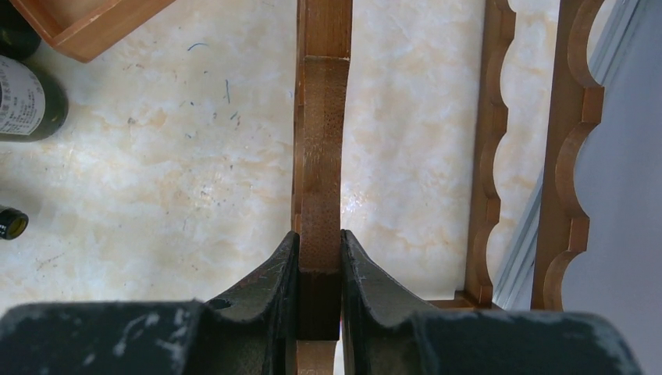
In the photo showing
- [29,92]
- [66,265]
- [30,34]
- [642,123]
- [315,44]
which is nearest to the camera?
[315,44]

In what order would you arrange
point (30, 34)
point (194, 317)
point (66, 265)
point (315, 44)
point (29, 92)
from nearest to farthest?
point (194, 317)
point (315, 44)
point (29, 92)
point (30, 34)
point (66, 265)

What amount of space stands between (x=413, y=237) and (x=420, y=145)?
10.7 cm

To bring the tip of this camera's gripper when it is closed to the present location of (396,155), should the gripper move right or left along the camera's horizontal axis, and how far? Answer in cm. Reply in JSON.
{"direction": "right", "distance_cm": 7.8}

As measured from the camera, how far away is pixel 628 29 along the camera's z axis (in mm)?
439

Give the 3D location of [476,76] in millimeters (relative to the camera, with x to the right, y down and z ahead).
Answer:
(167, -131, 386)

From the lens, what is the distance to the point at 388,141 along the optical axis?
0.380 meters

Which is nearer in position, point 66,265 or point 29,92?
point 29,92

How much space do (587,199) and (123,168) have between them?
0.553 metres

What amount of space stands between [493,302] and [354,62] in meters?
0.323

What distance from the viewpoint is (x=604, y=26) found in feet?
1.347

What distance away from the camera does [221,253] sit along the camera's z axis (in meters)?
0.370

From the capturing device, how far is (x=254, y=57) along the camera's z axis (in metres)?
0.354

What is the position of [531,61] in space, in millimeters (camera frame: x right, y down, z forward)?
(235, -151, 392)

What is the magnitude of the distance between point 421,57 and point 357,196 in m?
0.171

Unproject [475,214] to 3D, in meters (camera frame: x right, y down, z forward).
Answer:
(0.169, 0.029, 0.395)

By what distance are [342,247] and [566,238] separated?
203mm

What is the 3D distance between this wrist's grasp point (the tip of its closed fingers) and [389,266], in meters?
0.266

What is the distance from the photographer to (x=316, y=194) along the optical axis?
5.08 inches

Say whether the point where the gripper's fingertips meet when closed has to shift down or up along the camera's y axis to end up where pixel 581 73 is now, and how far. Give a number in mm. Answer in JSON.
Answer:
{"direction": "up", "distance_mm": 106}

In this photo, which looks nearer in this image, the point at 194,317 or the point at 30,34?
the point at 194,317

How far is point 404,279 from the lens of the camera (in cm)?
40.0

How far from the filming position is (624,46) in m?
0.442

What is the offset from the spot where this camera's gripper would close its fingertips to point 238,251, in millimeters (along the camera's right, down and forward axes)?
(-98, 48, 223)

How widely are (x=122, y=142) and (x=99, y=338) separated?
374 millimetres

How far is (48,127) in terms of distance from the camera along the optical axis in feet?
1.034
